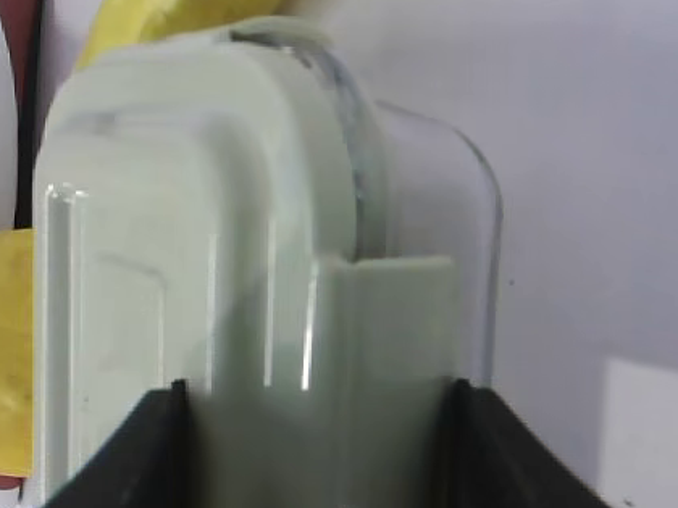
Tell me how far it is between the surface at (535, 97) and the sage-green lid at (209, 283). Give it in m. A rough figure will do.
roughly 0.08 m
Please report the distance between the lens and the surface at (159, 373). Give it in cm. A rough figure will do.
roughly 12 cm
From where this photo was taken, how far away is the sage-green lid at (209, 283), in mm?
roughly 105 mm
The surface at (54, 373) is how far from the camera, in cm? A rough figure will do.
roughly 15 cm
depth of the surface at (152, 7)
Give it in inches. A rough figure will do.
roughly 7 in
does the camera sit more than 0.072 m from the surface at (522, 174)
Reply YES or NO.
YES
